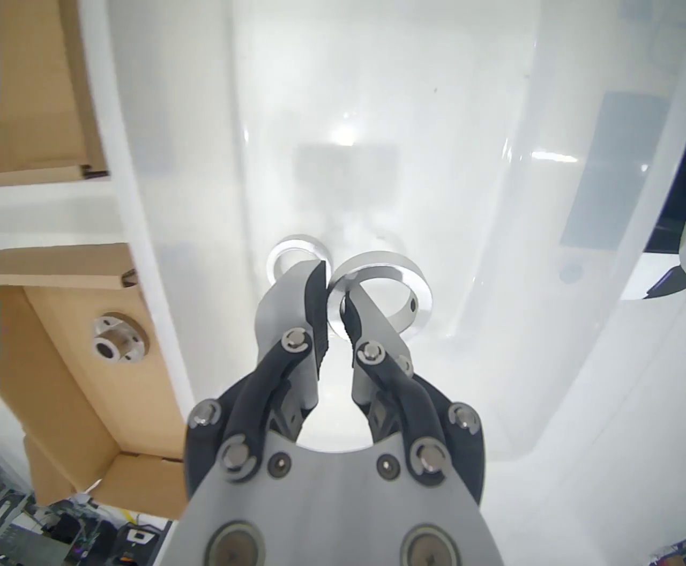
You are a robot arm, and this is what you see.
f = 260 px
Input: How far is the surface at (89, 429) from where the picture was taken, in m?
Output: 0.308 m
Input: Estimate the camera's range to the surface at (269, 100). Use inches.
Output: 6.1 in
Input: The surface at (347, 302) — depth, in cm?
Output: 12.4 cm
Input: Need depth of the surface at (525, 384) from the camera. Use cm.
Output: 24.3 cm
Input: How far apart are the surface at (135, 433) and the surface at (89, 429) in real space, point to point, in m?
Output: 0.057 m
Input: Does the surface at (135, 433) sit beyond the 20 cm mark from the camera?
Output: yes
